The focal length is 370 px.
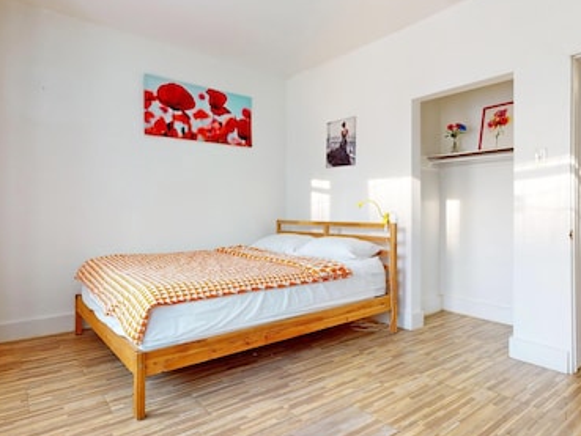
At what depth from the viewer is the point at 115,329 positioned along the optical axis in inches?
88.2

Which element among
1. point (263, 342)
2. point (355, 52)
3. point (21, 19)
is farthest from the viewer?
point (355, 52)

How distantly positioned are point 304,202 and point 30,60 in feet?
9.79

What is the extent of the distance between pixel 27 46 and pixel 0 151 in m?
0.92

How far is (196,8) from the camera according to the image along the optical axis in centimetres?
308

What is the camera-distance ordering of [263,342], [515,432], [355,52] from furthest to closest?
[355,52] → [263,342] → [515,432]

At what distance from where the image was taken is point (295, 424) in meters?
1.91

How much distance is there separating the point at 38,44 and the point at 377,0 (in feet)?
9.38

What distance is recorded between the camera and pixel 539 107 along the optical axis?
104 inches

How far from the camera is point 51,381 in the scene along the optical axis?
232 cm

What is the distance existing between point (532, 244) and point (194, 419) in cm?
250

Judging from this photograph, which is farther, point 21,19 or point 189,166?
point 189,166

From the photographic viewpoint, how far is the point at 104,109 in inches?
135

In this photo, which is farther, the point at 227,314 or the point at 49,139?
the point at 49,139

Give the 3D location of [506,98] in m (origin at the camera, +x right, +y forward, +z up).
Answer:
(2.05, 3.57, 1.14)

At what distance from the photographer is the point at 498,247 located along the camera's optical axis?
365 cm

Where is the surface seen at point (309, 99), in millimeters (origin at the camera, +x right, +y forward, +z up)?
(219, 4456, 1423)

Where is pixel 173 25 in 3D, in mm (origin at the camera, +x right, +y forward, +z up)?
(-1074, 3367, 1765)

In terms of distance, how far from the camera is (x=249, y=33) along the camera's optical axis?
11.6 feet

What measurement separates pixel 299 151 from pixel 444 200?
5.74 feet

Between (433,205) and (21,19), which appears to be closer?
(21,19)

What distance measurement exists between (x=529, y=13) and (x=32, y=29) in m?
3.91

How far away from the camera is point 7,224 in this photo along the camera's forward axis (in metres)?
3.02
